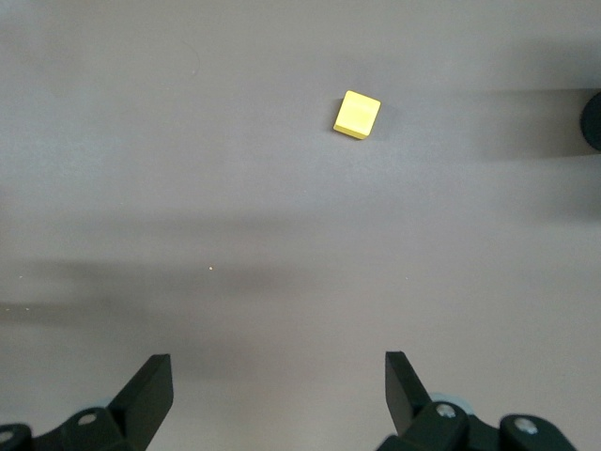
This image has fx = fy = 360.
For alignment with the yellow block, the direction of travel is right.
